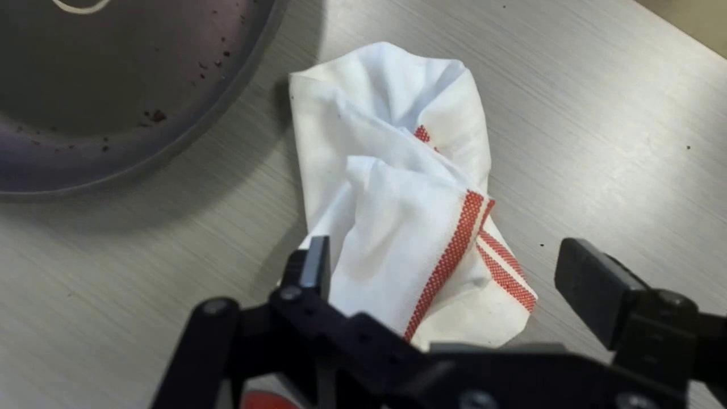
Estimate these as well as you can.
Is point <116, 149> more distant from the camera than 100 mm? yes
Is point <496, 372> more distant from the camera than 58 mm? yes
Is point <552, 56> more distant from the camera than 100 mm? yes
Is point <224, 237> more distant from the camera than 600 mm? no
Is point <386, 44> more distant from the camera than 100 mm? yes
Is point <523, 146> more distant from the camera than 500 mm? no
